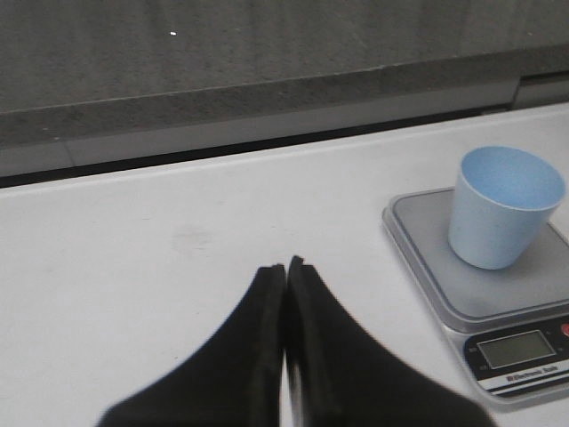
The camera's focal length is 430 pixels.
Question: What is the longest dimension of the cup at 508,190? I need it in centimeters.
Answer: 10.0 cm or so.

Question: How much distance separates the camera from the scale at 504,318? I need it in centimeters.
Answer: Close to 34.1 cm.

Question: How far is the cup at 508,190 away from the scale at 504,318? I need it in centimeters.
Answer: ~10.4 cm

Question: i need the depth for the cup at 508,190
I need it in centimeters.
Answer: It's roughly 36.8 cm from the lens.

